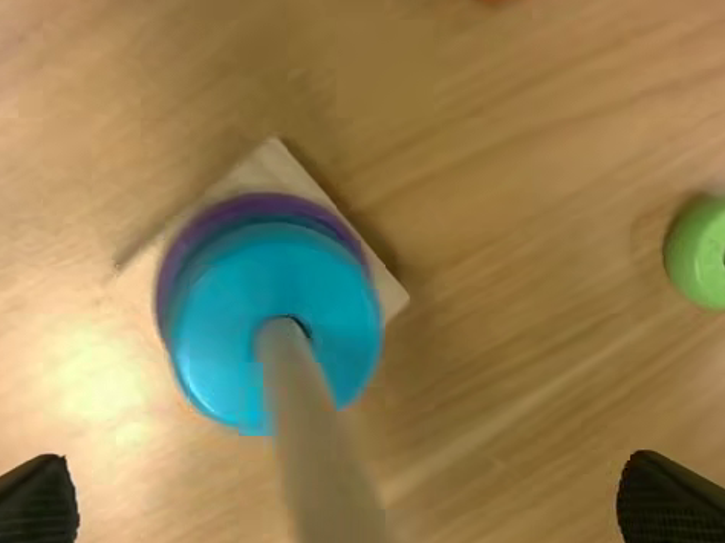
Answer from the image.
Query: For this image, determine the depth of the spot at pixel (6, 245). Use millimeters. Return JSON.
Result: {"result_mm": 217}
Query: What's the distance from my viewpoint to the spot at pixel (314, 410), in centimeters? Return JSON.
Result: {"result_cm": 11.5}
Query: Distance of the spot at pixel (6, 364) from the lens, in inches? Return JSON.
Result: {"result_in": 8.9}
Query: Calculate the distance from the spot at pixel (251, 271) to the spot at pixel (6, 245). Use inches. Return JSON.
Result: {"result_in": 4.6}
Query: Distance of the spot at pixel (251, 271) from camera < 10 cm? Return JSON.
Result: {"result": false}
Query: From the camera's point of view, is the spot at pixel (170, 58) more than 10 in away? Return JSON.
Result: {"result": false}
